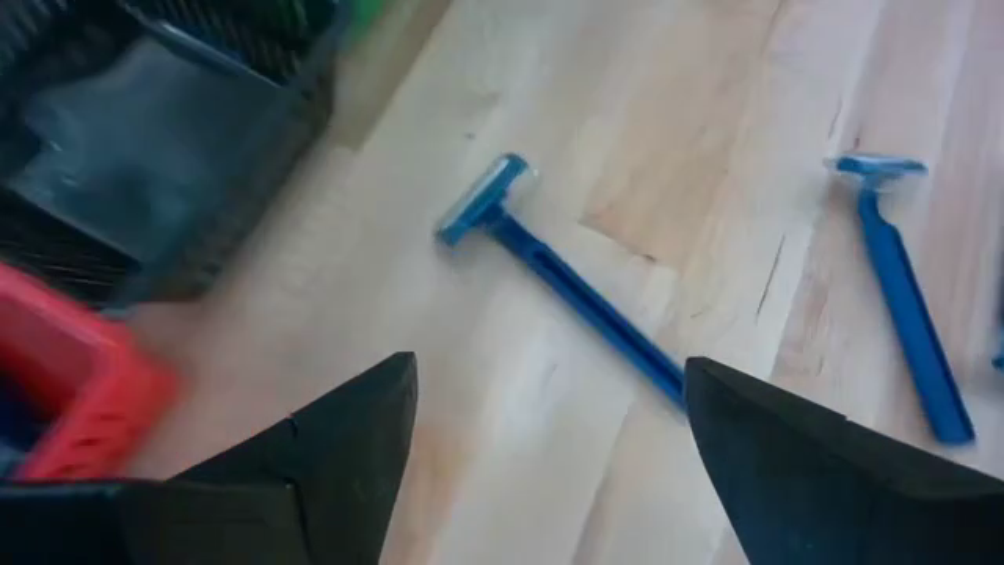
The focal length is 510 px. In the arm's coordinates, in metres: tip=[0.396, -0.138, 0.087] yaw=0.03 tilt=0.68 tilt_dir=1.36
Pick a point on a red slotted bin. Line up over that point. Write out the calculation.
Red slotted bin: at (99, 390)
Where the gripper would land: (495, 405)
Gap right in the picture ≈ -0.109 m
Gap up in the picture ≈ -0.001 m
Picture right, in the arm's axes = (cos(yaw), sin(yaw)) = (cos(0.03), sin(0.03)) = (1.000, 0.030)
Picture up, in the arm's axes = (-sin(yaw), cos(yaw)) = (-0.030, 1.000)
Move = gap right × picture right + gap up × picture up = -0.109 × (1.000, 0.030) + (-0.001) × (-0.030, 1.000) = (-0.109, -0.004) m
New position = tip + move = (0.396, -0.138) + (-0.109, -0.004) = (0.287, -0.142) m
Distance to move = √((-0.109)² + (-0.004)²) = 0.109 m
Lined up before moving (within 0.02 m)? 0.109 ≥ 0.02, so no
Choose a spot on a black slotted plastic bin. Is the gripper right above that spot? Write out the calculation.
Black slotted plastic bin: at (165, 93)
Where the gripper would land: (495, 405)
Gap right in the picture ≈ -0.128 m
Gap up in the picture ≈ 0.113 m
Picture right, in the arm's axes = (cos(yaw), sin(yaw)) = (cos(0.03), sin(0.03)) = (1.000, 0.030)
Picture up, in the arm's axes = (-sin(yaw), cos(yaw)) = (-0.030, 1.000)
Move = gap right × picture right + gap up × picture up = -0.128 × (1.000, 0.030) + 0.113 × (-0.030, 1.000) = (-0.131, 0.109) m
New position = tip + move = (0.396, -0.138) + (-0.131, 0.109) = (0.265, -0.029) m
Distance to move = √((-0.131)² + 0.109²) = 0.170 m
Lined up (within 0.02 m)? 0.170 ≥ 0.02, so no
